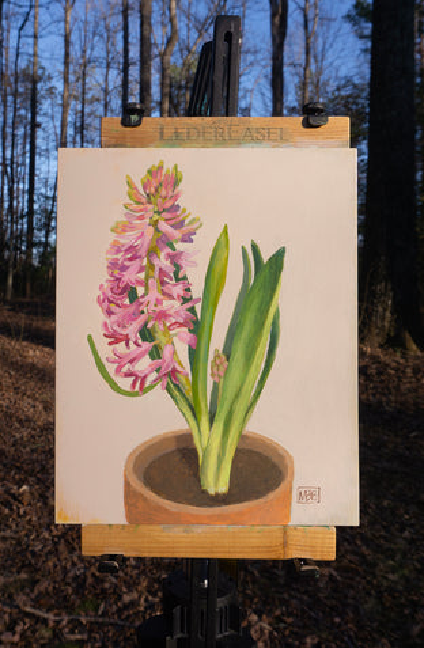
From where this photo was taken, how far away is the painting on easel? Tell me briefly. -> Roughly 67.6 cm from the viewpoint.
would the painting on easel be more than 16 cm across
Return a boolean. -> true
